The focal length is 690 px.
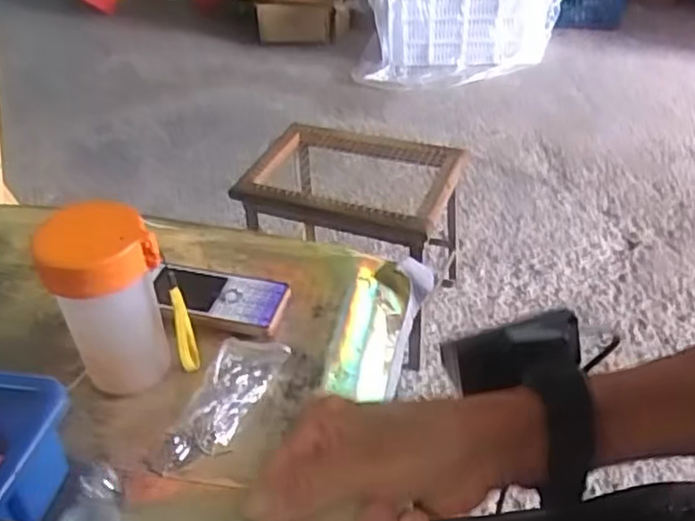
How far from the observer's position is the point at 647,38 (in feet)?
7.727

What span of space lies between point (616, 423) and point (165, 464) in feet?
0.972

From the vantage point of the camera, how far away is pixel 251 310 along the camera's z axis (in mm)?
550

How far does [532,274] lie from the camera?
1.421 metres

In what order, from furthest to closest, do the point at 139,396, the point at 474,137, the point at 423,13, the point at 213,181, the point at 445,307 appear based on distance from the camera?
the point at 423,13
the point at 474,137
the point at 213,181
the point at 445,307
the point at 139,396

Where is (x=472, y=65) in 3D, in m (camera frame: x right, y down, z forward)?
(0.395, -0.616, 2.184)

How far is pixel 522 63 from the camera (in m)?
2.207

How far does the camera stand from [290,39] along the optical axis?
7.915 ft

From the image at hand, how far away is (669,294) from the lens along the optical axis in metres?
1.341

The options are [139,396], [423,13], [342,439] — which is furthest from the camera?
[423,13]

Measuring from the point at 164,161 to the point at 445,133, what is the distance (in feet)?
2.525

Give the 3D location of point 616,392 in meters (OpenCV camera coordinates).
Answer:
(0.123, 0.060, 0.315)

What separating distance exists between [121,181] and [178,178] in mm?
147

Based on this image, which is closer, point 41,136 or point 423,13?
point 41,136

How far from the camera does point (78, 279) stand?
424 millimetres

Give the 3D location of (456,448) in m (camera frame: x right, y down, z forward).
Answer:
(0.045, 0.078, 0.287)

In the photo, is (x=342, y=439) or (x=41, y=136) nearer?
(x=342, y=439)

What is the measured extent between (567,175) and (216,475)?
56.51 inches

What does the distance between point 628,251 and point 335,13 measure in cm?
135.7

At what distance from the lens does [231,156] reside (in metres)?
1.822

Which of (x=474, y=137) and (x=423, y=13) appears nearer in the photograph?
(x=474, y=137)

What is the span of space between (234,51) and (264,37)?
14.6cm

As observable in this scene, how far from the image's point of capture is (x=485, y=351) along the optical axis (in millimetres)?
343
